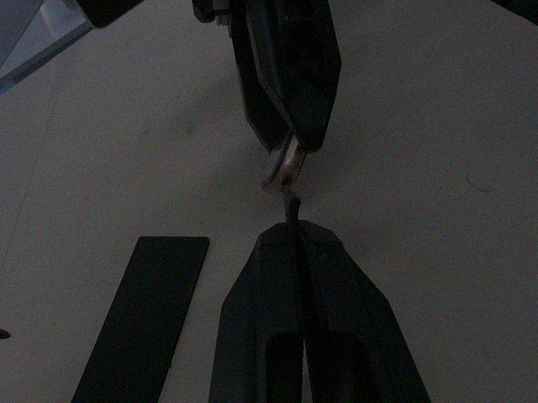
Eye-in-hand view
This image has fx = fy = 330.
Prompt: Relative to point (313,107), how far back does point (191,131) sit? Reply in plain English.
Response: The depth of point (191,131) minus the depth of point (313,107) comes out to 15.3cm.

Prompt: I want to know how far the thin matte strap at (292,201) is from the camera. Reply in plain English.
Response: The distance from the camera to the thin matte strap at (292,201) is 9.2cm.

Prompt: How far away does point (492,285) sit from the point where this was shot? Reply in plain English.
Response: The distance from the camera to point (492,285) is 11.6cm.

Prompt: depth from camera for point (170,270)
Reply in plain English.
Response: In camera coordinates, point (170,270) has a depth of 18.8cm.

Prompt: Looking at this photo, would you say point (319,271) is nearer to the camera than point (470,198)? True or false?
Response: true

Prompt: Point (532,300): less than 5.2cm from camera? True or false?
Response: false

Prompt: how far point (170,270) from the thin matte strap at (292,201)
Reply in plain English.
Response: A string stretched from point (170,270) to the thin matte strap at (292,201) would measure 12.1cm.

